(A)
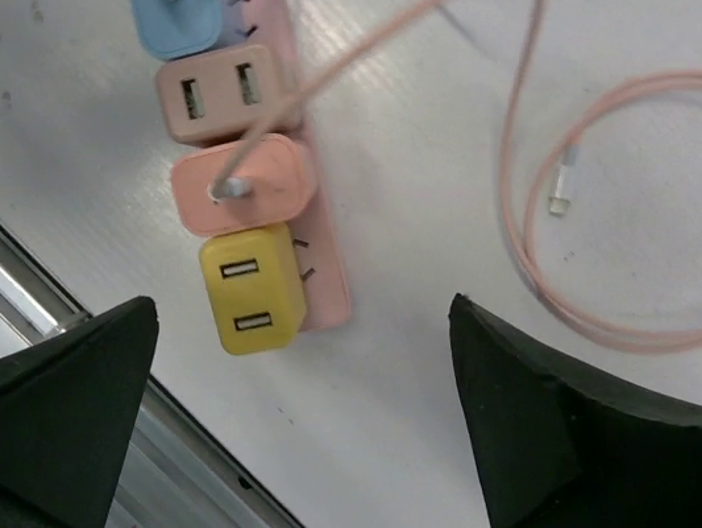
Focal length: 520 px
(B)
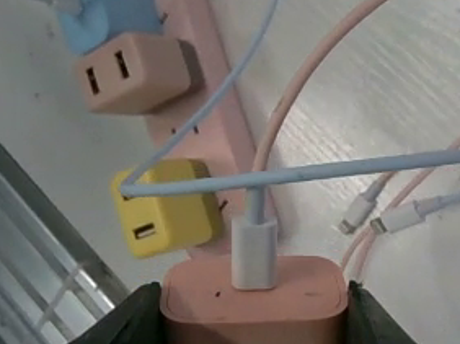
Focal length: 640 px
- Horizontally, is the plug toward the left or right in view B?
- left
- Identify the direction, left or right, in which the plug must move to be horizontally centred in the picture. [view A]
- right
